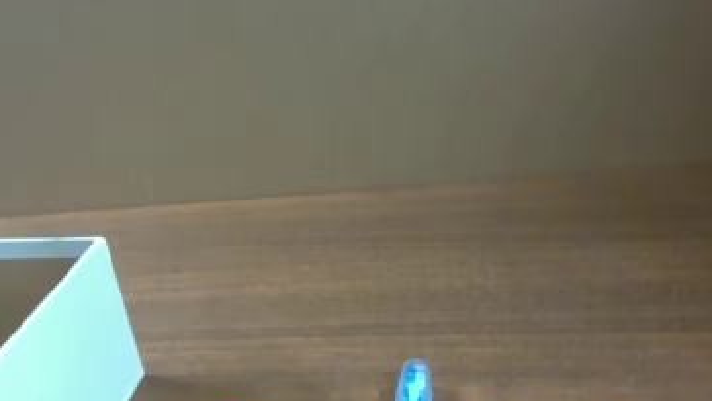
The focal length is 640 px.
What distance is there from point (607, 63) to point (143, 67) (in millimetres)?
415

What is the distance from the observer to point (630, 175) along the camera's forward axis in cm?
60.9

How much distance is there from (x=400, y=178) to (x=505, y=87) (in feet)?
0.42

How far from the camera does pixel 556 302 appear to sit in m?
0.44

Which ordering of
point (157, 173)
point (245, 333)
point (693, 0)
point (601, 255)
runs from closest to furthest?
point (245, 333) → point (601, 255) → point (693, 0) → point (157, 173)

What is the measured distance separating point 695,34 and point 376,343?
1.288 feet

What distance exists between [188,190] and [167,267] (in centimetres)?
12.9

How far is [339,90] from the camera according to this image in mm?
584

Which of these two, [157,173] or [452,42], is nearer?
[452,42]

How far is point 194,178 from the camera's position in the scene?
2.044 feet

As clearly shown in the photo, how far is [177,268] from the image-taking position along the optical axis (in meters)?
0.51

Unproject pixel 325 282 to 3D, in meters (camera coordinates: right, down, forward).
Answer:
(-0.024, 0.062, 0.479)

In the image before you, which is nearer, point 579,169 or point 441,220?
point 441,220

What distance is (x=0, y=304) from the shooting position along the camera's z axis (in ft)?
1.21

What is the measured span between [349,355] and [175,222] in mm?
268

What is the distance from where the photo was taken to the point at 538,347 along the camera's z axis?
0.40 meters

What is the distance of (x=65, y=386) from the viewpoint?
305 mm

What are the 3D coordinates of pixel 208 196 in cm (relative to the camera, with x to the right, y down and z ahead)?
(-15.0, -0.4, 63.2)

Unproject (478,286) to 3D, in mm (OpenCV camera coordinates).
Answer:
(86, 61, 462)

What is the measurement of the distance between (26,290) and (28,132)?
292mm

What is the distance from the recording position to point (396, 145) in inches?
23.96

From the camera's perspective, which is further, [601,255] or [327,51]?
[327,51]

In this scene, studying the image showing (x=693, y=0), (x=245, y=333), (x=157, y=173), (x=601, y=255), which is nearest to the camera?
(x=245, y=333)
